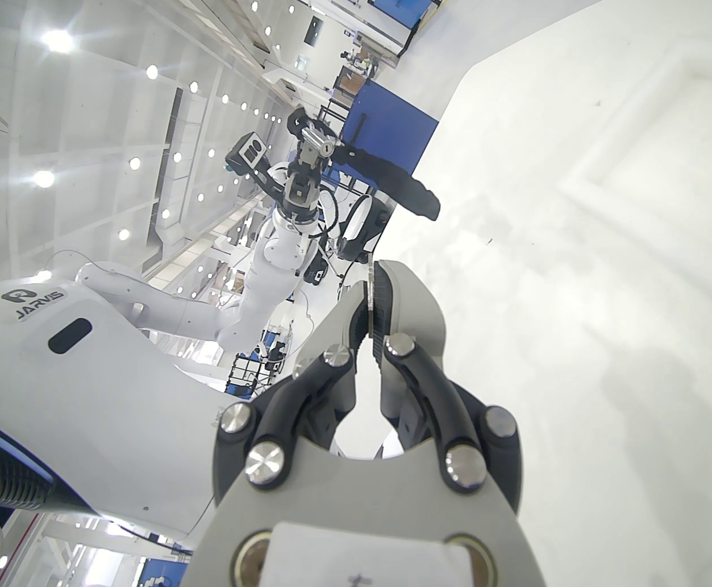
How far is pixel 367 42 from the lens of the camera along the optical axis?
14.670 feet

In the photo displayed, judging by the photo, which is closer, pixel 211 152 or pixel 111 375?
pixel 111 375

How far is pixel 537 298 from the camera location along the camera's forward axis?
290mm

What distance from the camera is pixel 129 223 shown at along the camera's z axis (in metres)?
4.135

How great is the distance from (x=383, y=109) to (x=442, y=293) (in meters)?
1.113

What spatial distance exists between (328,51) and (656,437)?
24.656 feet

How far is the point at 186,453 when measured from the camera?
1.250 feet

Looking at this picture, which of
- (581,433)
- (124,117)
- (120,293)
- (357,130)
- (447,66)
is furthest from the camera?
(124,117)

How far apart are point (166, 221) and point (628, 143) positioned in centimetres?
617.5

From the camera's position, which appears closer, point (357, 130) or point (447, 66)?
point (357, 130)

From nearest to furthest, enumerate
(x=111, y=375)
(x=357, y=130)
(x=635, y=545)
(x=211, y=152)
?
1. (x=635, y=545)
2. (x=111, y=375)
3. (x=357, y=130)
4. (x=211, y=152)

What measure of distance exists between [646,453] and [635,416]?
0.082 ft

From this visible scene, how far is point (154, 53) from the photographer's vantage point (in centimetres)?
322.1

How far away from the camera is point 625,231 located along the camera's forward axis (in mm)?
229

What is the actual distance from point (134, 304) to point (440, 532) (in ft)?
2.219

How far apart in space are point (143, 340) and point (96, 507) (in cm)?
22.8

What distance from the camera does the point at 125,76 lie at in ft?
9.827

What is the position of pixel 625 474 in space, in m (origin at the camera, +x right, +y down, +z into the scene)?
(0.189, 0.128, 0.176)

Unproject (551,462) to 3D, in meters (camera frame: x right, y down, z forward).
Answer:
(0.166, 0.144, 0.224)

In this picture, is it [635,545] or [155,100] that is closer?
[635,545]

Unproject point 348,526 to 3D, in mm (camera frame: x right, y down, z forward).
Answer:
(-1, 45, 52)

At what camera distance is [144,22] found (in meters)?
2.850

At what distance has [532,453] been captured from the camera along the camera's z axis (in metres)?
0.240
